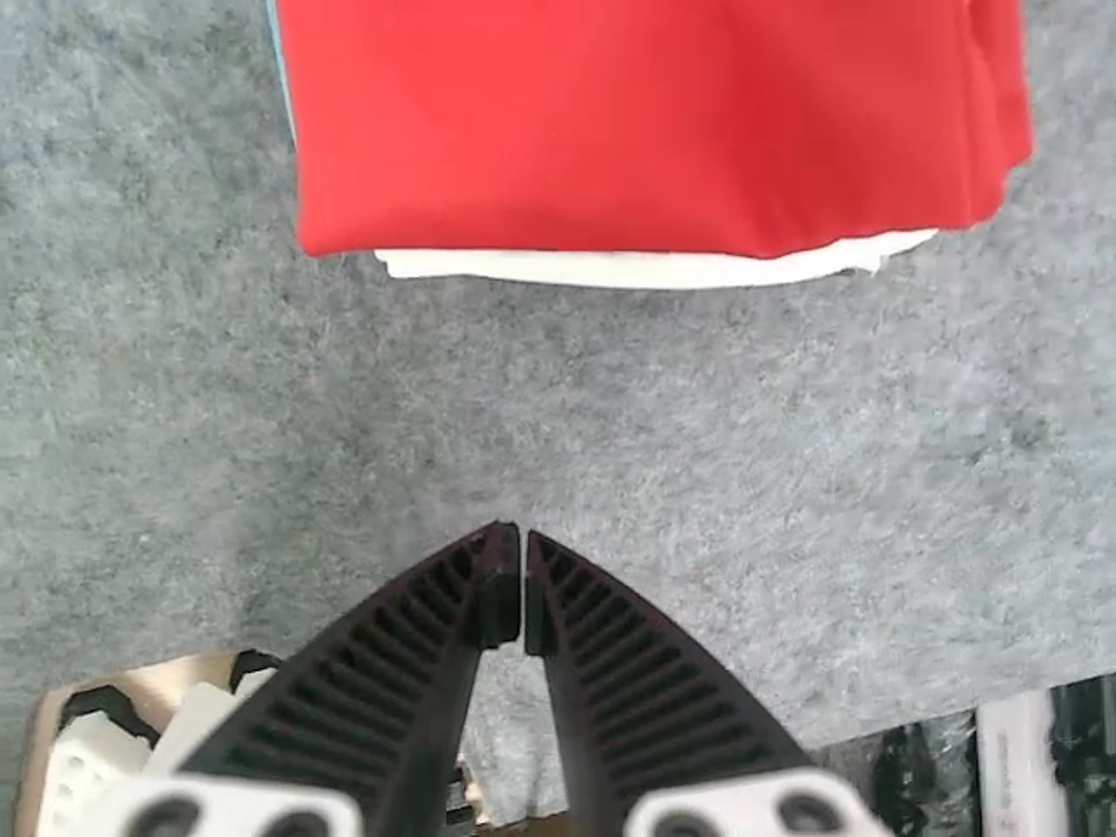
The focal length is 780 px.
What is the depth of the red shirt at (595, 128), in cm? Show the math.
Real size ≈ 13.6 cm
Opposite edges: (295, 128), (1029, 128)
Apparent size = 1029 − 295 = 734 px
Distance from the camera = focal length × real size ÷ apparent size = 780 × 13.6 ÷ 734 = 14.5 cm
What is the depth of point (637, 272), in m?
0.196
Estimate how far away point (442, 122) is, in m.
0.155
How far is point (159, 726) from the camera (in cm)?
26.5
